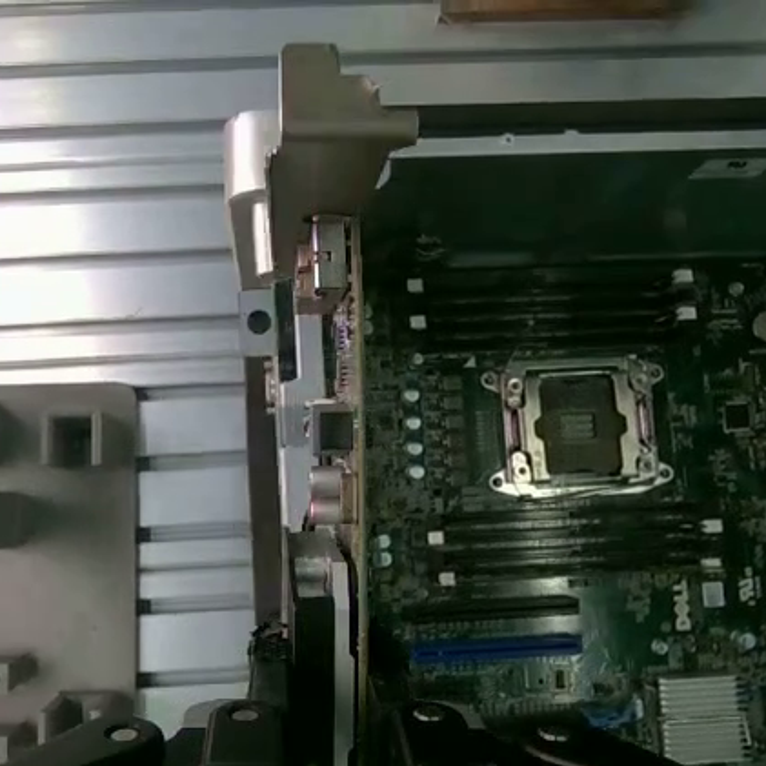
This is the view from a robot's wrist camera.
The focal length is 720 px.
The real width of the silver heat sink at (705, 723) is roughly forty-four millimetres.
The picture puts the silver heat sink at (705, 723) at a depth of three hundred seventy-five millimetres.
